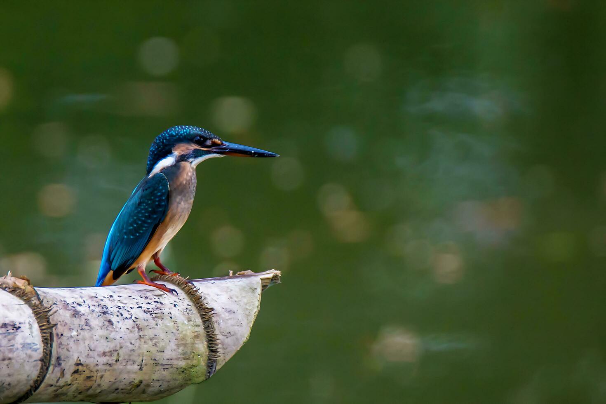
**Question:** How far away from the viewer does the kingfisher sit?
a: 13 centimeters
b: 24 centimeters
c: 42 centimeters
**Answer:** c

